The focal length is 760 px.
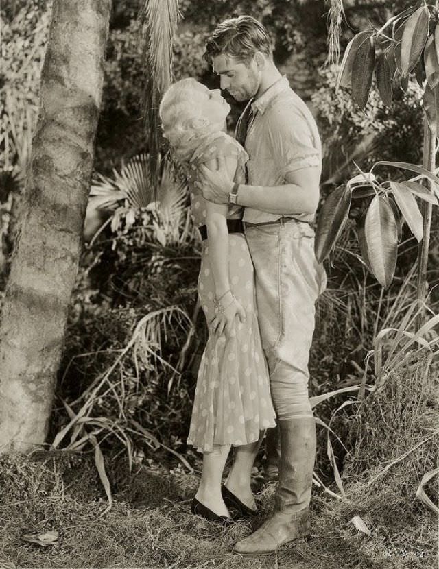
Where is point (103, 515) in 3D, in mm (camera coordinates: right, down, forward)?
(-516, 1030, 3391)

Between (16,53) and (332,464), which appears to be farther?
(16,53)

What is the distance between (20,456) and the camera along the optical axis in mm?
3553

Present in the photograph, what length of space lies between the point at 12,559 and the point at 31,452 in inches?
27.7

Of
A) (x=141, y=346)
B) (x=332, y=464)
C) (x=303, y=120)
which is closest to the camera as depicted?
(x=303, y=120)

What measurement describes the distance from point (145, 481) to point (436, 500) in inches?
54.4

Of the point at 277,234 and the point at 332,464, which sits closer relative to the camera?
the point at 277,234

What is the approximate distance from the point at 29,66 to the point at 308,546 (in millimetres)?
3735

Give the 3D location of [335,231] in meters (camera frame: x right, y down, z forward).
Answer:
(0.45, -0.21, 2.96)

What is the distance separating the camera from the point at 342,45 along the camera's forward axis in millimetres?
4844

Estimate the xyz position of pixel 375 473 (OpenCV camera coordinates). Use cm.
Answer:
(71, 86, 346)

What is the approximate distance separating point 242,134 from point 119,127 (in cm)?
204

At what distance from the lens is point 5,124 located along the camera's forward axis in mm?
5184

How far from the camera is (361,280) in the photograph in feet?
15.2

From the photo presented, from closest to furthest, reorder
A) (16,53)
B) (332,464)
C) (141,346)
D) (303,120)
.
1. (303,120)
2. (332,464)
3. (141,346)
4. (16,53)

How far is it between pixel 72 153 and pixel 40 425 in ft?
4.33

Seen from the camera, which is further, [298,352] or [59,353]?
[59,353]

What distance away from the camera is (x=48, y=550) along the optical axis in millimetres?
3055

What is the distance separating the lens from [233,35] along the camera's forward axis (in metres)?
3.04

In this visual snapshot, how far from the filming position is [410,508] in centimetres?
327

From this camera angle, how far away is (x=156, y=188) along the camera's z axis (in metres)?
4.12

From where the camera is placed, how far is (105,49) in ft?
12.4

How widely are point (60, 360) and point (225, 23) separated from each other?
178 cm
